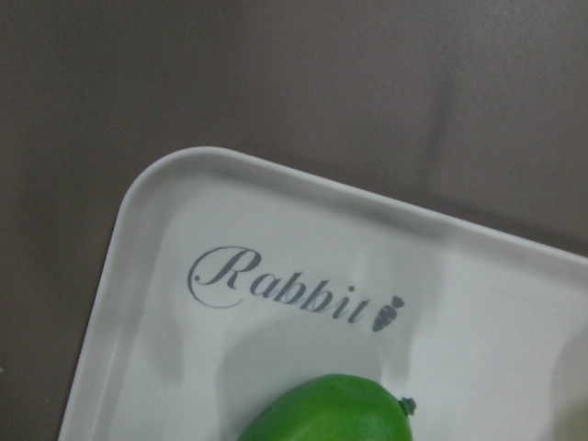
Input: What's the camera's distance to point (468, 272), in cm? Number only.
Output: 17.6
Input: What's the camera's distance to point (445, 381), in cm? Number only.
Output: 17.9
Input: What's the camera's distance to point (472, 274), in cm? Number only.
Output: 17.6
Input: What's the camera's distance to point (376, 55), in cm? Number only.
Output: 17.2
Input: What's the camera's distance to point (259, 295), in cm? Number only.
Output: 17.6
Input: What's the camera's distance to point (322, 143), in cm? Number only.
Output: 17.4
